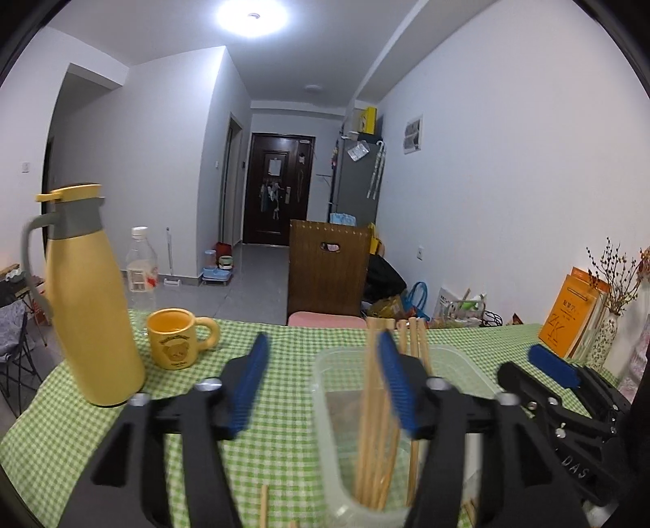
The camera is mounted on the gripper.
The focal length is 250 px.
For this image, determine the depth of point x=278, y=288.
The camera is 2725 mm from point x=278, y=288.

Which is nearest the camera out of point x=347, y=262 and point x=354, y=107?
The closer one is point x=347, y=262.

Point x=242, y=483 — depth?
About 203 mm from the camera.

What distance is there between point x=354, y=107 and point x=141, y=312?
I'd say 3682 mm.

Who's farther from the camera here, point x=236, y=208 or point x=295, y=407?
Point x=236, y=208 is more distant.

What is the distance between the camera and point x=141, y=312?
Somewhere near 400 mm.

